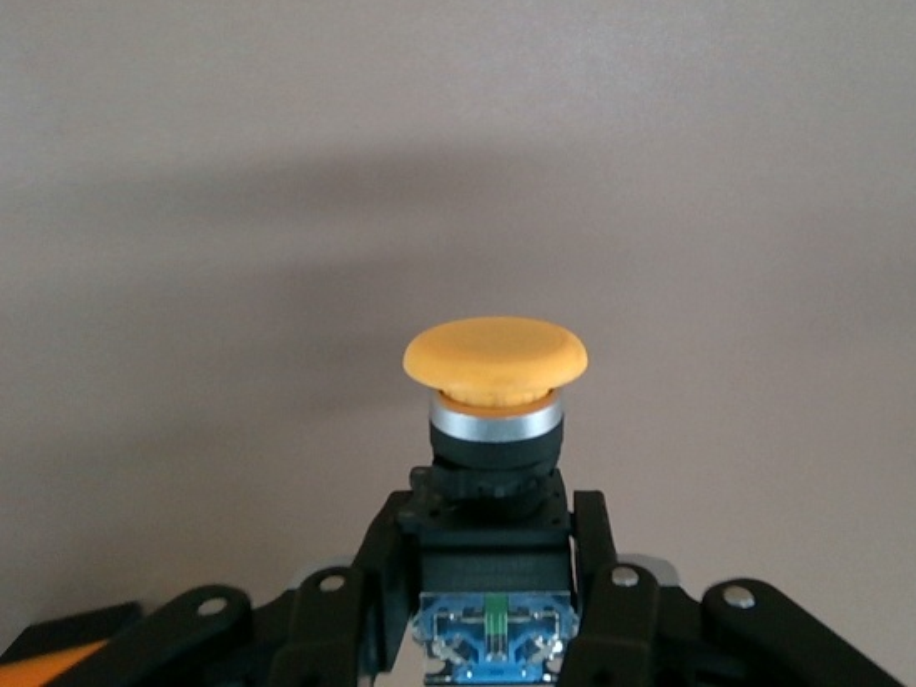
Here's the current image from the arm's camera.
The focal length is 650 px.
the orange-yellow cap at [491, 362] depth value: 12.7 centimeters
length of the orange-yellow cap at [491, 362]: 3.7 centimeters
